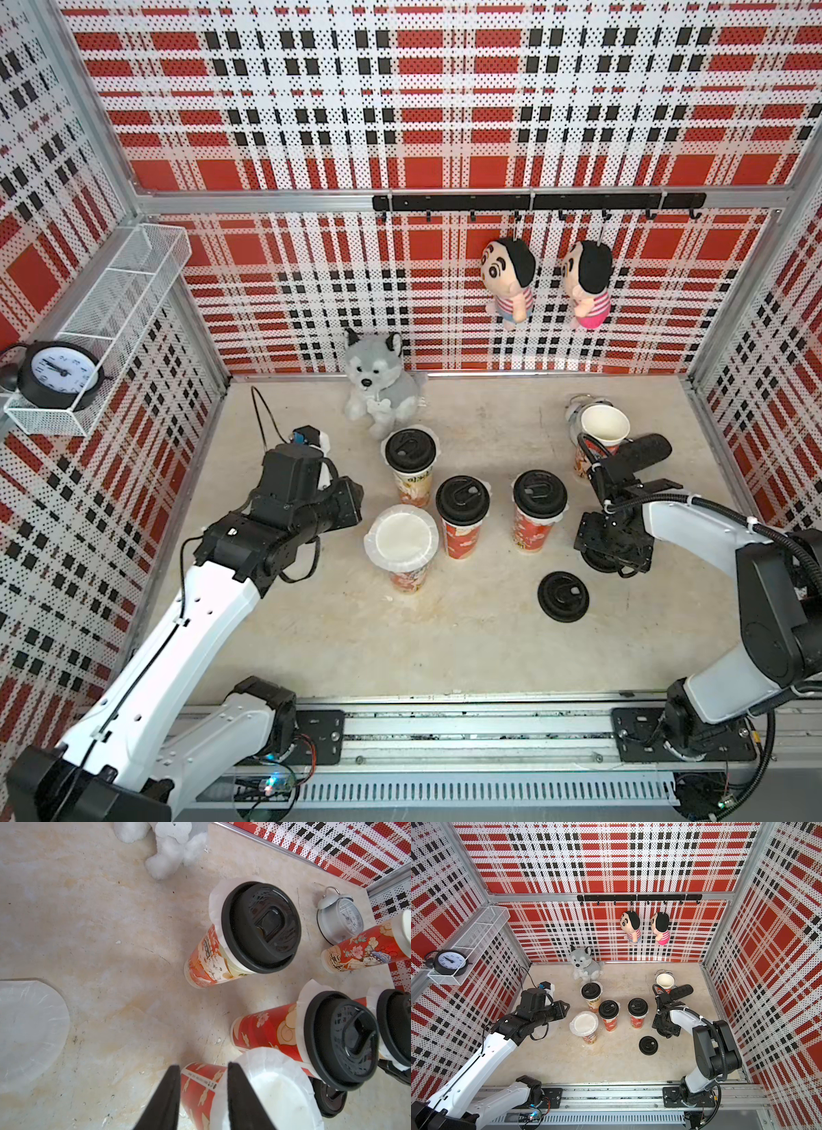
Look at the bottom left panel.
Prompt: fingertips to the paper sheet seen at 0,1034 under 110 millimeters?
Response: no

